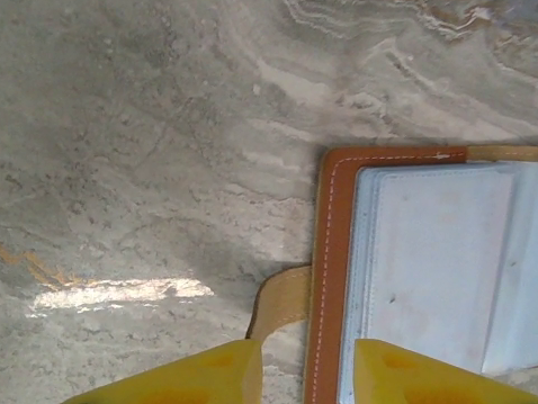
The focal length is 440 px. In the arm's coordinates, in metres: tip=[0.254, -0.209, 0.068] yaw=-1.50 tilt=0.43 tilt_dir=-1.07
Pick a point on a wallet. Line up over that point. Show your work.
Wallet: pixel (487, 259)
Where the gripper would land: (240, 261)
Error right in the image ≈ 0.094 m
Error up in the image ≈ -0.010 m
Image right, in the arm's axes = (cos(yaw), sin(yaw)) = (cos(-1.50), sin(-1.50)) = (0.071, -0.997)
Image up, in the arm's axes = (-sin(yaw), cos(yaw)) = (0.997, 0.071)
Move = error right × image right + error up × image up = 0.094 × (0.071, -0.997) + (-0.010) × (0.997, 0.071) = (-0.003, -0.094) m
Goal = tip + move = (0.254, -0.209) + (-0.003, -0.094) = (0.251, -0.303) m
Distance to move = √((-0.003)² + (-0.094)²) = 0.094 m
Lined up to begin with (within 0.02 m)? 0.094 ≥ 0.02, so no
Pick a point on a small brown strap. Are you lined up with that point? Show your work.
Small brown strap: pixel (281, 298)
Where the gripper would land: (240, 261)
Error right in the image ≈ 0.013 m
Error up in the image ≈ -0.014 m
Image right, in the arm's axes = (cos(yaw), sin(yaw)) = (cos(-1.50), sin(-1.50)) = (0.071, -0.997)
Image up, in the arm's axes = (-sin(yaw), cos(yaw)) = (0.997, 0.071)
Move = error right × image right + error up × image up = 0.013 × (0.071, -0.997) + (-0.014) × (0.997, 0.071) = (-0.013, -0.014) m
Goal = tip + move = (0.254, -0.209) + (-0.013, -0.014) = (0.241, -0.223) m
Distance to move = √((-0.013)² + (-0.014)²) = 0.019 m
Lined up (within 0.02 m)? 0.019 < 0.02, so yes
